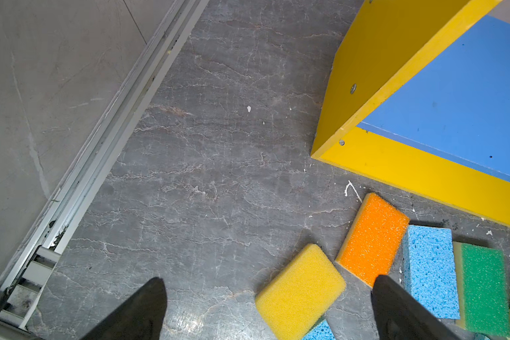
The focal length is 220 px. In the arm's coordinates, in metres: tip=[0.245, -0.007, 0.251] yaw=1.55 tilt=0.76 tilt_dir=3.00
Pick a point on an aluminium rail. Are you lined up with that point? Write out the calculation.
Aluminium rail: at (113, 130)
Going straight down, the gripper lands at: (249, 251)
Error right in the image: about -0.220 m
Error up in the image: about 0.172 m
Image right, in the arm's axes = (cos(yaw), sin(yaw)) = (cos(1.55), sin(1.55)) = (0.021, 1.000)
Image up, in the arm's axes = (-sin(yaw), cos(yaw)) = (-1.000, 0.021)
Move = error right * image right + error up * image up = -0.220 * (0.021, 1.000) + 0.172 * (-1.000, 0.021) = (-0.177, -0.216) m
Target = tip + move = (0.245, -0.007) + (-0.177, -0.216) = (0.068, -0.223) m
Distance to move = sqrt((-0.177)^2 + (-0.216)^2) = 0.279 m
Lined up (within 0.02 m)? 0.279 >= 0.02, so no
